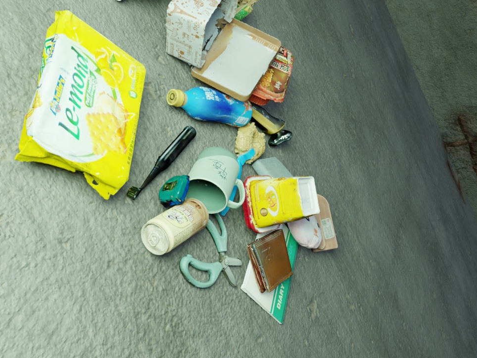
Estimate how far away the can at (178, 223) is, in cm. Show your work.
Edge pixels: (143, 245), (206, 208)
Real size across the view ≈ 11.9 cm
Size in the image = √((206 - 143)² + (245 - 208)²) = 73 px
Focal length ≈ 460 px
Depth = focal length × real size / size in the image = 460 × 11.9 / 73 = 75.0 cm
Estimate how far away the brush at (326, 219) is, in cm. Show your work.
Edge pixels: (320, 194), (316, 252)
Real size across the view ≈ 14.5 cm
Size in the image = √((320 - 316)² + (252 - 194)²) = 58 px
Depth = focal length × real size / size in the image = 460 × 14.5 / 58 = 115.0 cm
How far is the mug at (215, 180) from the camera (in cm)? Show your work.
Edge pixels: (215, 146), (215, 214)
Real size across the view ≈ 12.3 cm
Size in the image = 214 - 146 = 68 px
Depth = focal length × real size / size in the image = 460 × 12.3 / 68 = 83.2 cm
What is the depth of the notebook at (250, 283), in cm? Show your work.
Edge pixels: (283, 224), (266, 312)
Real size across the view ≈ 19.1 cm
Size in the image = √((283 - 266)² + (312 - 224)²) = 90 px
Depth = focal length × real size / size in the image = 460 × 19.1 / 90 = 97.6 cm
